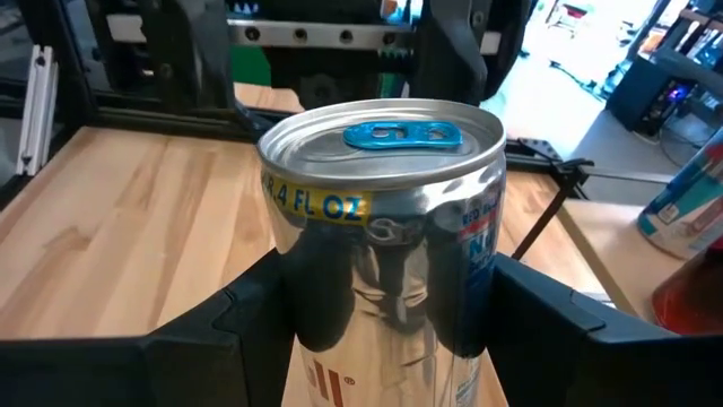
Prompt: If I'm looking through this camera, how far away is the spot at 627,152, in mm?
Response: 2708

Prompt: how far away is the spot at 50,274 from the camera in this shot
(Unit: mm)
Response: 338

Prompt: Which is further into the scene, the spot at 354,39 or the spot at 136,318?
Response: spot at 136,318

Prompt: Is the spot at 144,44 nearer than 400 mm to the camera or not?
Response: yes

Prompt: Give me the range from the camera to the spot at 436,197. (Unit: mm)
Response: 63

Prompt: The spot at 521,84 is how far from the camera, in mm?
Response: 3405

